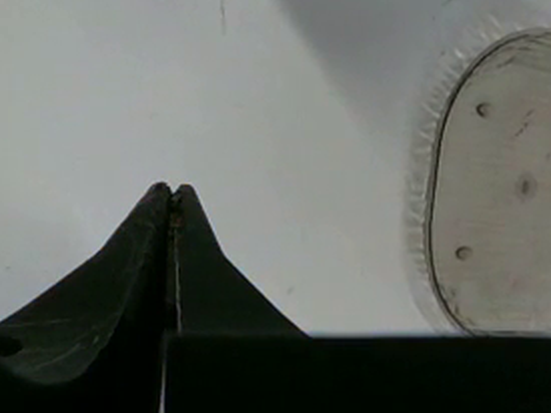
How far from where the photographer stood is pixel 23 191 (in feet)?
0.886

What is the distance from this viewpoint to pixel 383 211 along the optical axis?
344mm

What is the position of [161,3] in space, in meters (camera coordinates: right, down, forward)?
(-0.042, -0.075, 0.281)

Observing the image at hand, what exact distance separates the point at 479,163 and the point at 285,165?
3.93 inches

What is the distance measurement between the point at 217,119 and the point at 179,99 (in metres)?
0.018

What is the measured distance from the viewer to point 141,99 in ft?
0.932

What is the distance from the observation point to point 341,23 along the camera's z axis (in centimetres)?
31.9

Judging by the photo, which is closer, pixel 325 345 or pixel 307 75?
pixel 325 345

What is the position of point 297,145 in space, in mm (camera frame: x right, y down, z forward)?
(8, -25, 318)

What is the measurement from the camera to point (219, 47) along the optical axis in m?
0.295

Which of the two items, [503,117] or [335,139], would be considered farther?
[503,117]

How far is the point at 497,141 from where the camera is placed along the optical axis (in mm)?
368

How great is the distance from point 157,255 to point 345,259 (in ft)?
0.775

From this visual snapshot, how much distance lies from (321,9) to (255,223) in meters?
0.090

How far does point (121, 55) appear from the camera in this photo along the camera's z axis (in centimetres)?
27.7

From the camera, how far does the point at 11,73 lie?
0.260 m

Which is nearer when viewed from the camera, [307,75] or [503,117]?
[307,75]

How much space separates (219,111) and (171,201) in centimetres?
17.1

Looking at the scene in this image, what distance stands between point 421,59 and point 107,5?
5.56 inches

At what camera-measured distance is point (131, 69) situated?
280 mm

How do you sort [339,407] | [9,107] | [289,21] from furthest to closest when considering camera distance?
[289,21], [9,107], [339,407]

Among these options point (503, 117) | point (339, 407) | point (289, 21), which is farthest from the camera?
point (503, 117)

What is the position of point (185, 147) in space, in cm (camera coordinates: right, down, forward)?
(-3.4, -2.3, 29.5)
